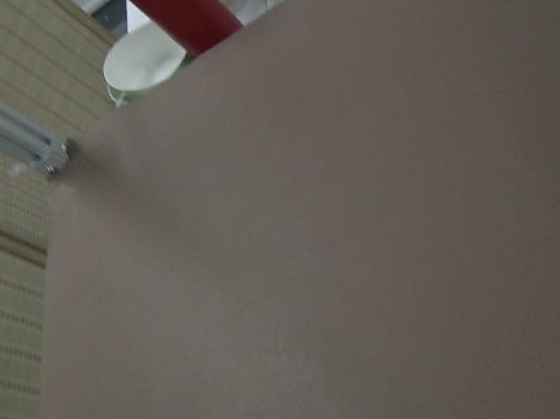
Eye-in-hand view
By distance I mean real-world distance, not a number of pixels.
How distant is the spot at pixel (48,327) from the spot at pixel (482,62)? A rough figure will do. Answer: Close to 34 centimeters.
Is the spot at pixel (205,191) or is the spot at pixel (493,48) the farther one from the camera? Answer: The spot at pixel (205,191) is more distant.
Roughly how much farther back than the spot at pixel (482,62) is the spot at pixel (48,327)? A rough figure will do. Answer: About 9 centimeters.
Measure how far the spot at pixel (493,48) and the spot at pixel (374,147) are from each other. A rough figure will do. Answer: Around 9 centimeters, point to point.
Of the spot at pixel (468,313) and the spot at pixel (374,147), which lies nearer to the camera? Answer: The spot at pixel (468,313) is in front.
